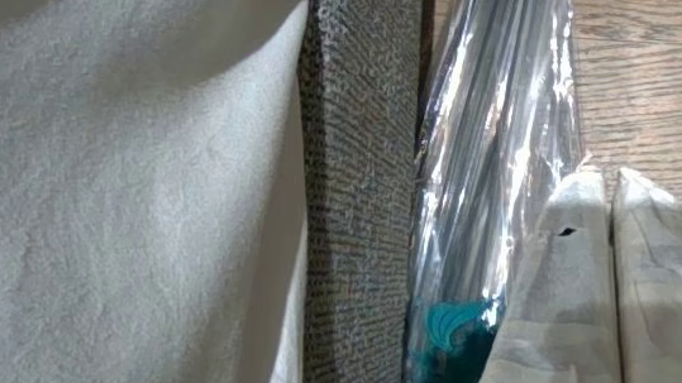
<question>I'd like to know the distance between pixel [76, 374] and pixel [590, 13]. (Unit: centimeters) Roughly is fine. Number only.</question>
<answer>51</answer>
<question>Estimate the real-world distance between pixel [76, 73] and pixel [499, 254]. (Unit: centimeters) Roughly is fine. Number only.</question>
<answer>38</answer>
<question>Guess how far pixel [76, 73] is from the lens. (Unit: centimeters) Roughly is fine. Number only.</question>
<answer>17</answer>
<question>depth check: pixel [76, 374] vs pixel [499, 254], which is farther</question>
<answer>pixel [499, 254]</answer>
